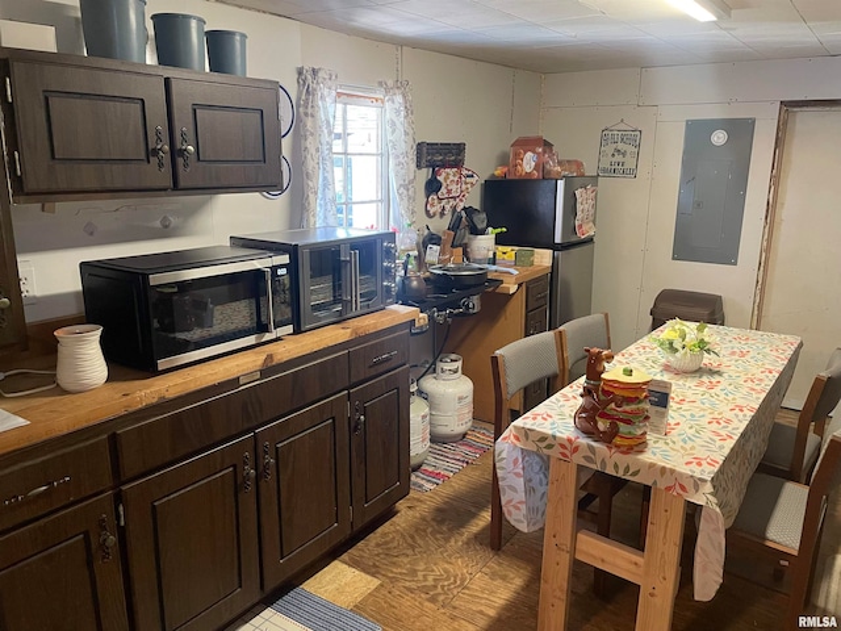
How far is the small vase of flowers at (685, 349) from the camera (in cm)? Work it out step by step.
Endpoints: (668, 321), (698, 369)
Real size ≈ 21.5 cm
Size in pixels = √((698 - 668)² + (369 - 321)²) = 57 px
Focal length ≈ 630 px
Depth = focal length × real size / size in pixels = 630 × 21.5 / 57 = 237.6 cm
